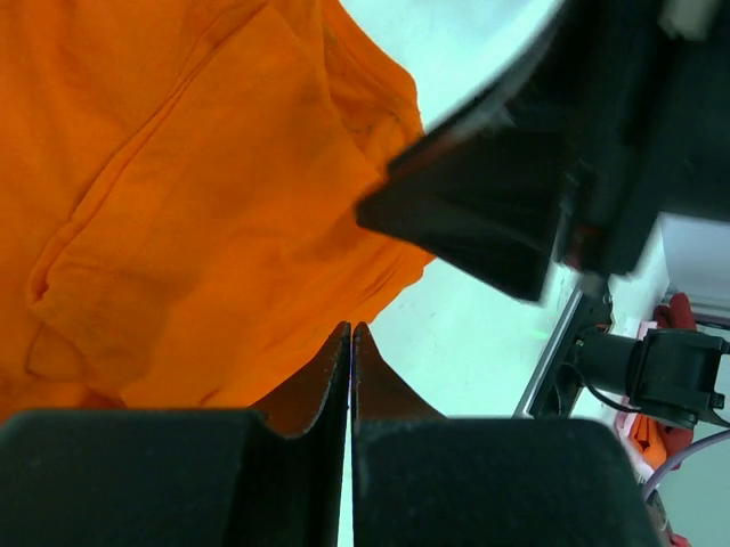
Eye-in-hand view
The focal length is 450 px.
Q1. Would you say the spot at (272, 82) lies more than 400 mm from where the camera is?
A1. no

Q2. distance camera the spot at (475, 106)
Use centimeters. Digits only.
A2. 16.9

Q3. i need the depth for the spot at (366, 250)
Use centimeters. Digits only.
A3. 22.9

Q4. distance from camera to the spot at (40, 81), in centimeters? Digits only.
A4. 14.8

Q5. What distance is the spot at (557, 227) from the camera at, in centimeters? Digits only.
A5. 13.2

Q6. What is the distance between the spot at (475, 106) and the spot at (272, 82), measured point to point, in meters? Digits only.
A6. 0.092

